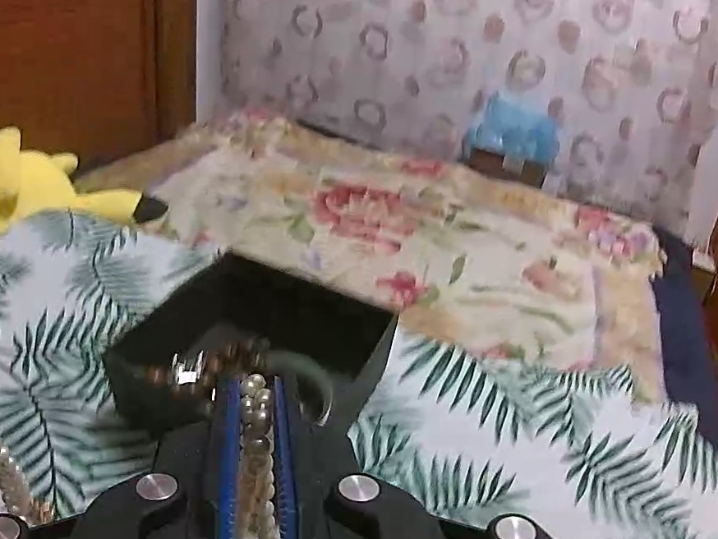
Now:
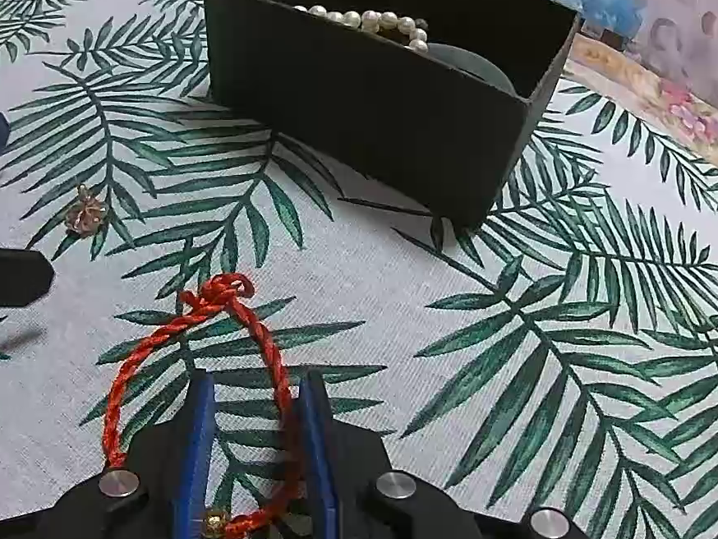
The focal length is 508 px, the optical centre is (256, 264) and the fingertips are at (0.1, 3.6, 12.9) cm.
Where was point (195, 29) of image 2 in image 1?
[107, 334]
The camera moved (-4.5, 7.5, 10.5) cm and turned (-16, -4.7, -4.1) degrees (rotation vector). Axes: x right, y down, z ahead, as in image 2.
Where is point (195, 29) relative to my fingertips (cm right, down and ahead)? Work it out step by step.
In image 1: (107, 334)
Lens distortion: too large to triangulate
Depth by eye: about 26.8 cm
Right of the camera: about -3.5 cm
Down from the camera: about -13.5 cm
From the fingertips = (right, down, depth) - fingertips = (-3.5, -13.5, 26.8) - (0.1, 3.6, 12.9) = (-3.6, -17.1, 13.9) cm
If I closed now, would that point be between the fingertips? no
